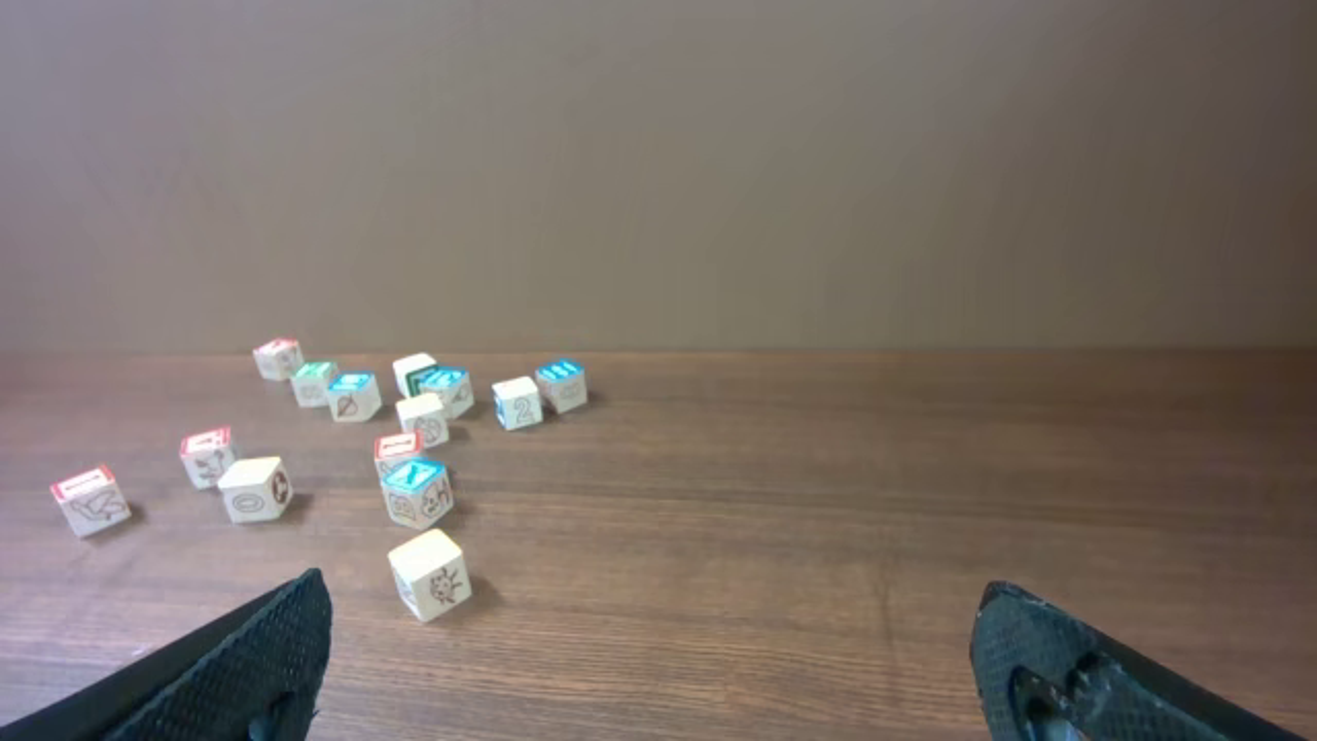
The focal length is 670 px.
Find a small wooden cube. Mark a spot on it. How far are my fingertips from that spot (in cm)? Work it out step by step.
Where the fingertips would meet: pixel (651, 613), depth: about 9.5 cm
Small wooden cube: pixel (254, 482), depth: about 42.5 cm
Ahead = object depth - fingertip depth = 42.5 - 9.5 = 33.0 cm
Right of the fingertips: about -25.5 cm
Down from the fingertips: about 3.9 cm
Straight-line distance = sqrt(ahead^2 + right^2 + down^2) = sqrt(33.0^2 + (-25.5)^2 + 3.9^2) = 41.9 cm
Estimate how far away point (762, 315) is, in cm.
62.8
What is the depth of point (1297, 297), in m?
0.564
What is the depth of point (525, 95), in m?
0.564
